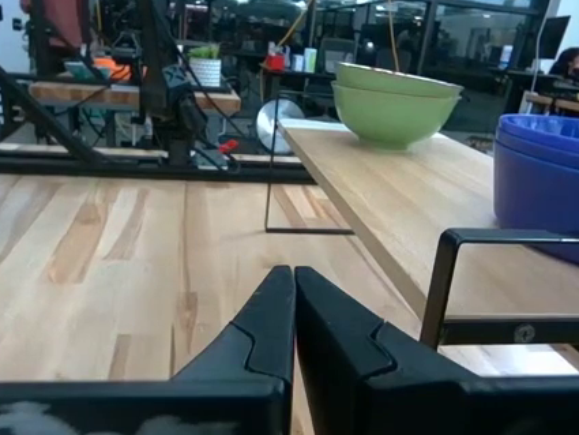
(1) the depth at the table at column 4, row 299? Answer in cm. Answer in JSON.
Solution: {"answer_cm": 37.9}
(2) For this photo, is the point at column 279, row 228 or the point at column 341, row 379 closer to the camera? Answer in JSON.
Solution: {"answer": "point at column 341, row 379"}
(3) Check: the point at column 121, row 184 nearer than 100 centimeters to camera? Answer in JSON.
Solution: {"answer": true}
(4) Need the closer of the point at column 296, row 34 and the point at column 127, row 202 to the camera. Answer in JSON.
Solution: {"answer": "point at column 127, row 202"}
(5) distance camera the point at column 316, row 38
Answer in cm. Answer in JSON.
Solution: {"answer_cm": 352.6}
